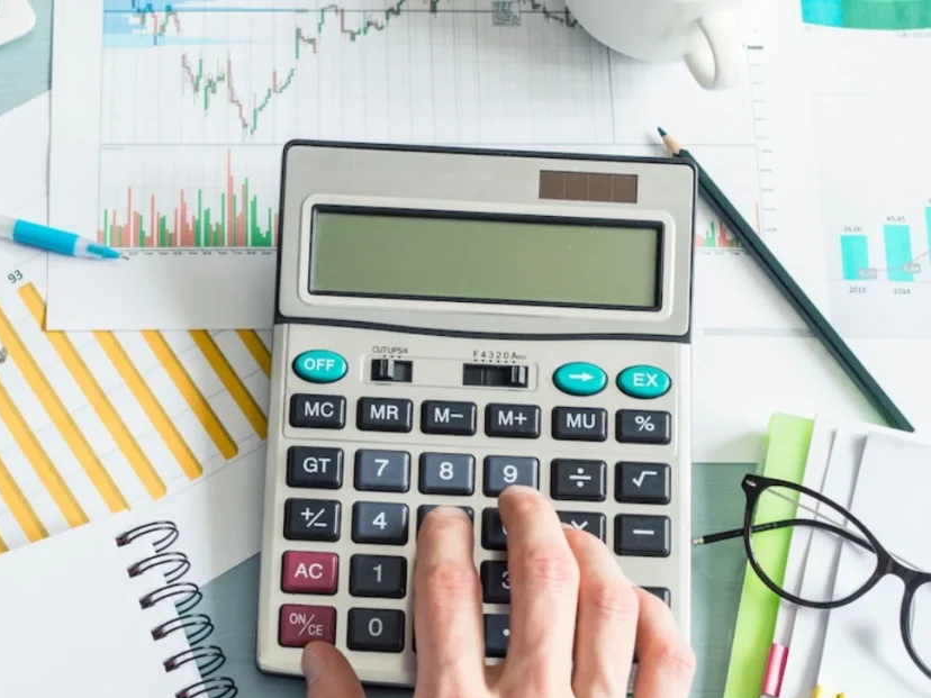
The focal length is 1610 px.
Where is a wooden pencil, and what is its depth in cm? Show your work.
Location: (793, 291)
Edges: (661, 130), (905, 429)
Span in pixels = sqrt((905 - 661)^2 + (429 - 130)^2) = 386 px
Real span ≈ 15.1 cm
Distance from the camera = focal length * real span / span in pixels = 1610 * 15.1 / 386 = 63.0 cm
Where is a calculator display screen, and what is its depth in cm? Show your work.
Location: (486, 257)
Edges: (313, 247), (658, 265)
Span in pixels = sqrt((658 - 313)^2 + (265 - 247)^2) = 345 px
Real span ≈ 12.8 cm
Distance from the camera = focal length * real span / span in pixels = 1610 * 12.8 / 345 = 59.7 cm
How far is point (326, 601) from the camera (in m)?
0.571
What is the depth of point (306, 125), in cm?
65.8
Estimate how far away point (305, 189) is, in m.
0.596
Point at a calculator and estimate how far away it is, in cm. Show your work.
Location: (468, 380)
Edges: (294, 674), (597, 159)
Span in pixels = sqrt((597 - 294)^2 + (674 - 159)^2) = 598 px
Real span ≈ 21.8 cm
Distance from the camera = focal length * real span / span in pixels = 1610 * 21.8 / 598 = 58.7 cm
